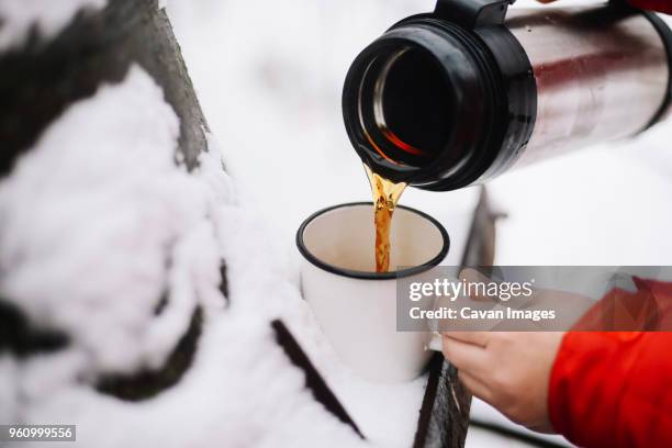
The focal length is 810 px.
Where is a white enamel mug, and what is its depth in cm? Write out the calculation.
Position in the image: (367, 290)
Opposite edges: (351, 204), (384, 380)
Size in the image = sqrt((384 - 351)^2 + (380 - 204)^2) = 179 px
Physical size: about 9.6 cm
Depth = focal length * physical size / size in the image = 810 * 9.6 / 179 = 43.4 cm
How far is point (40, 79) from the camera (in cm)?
32.7
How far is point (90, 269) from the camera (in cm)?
34.2
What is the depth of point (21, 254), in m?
0.33
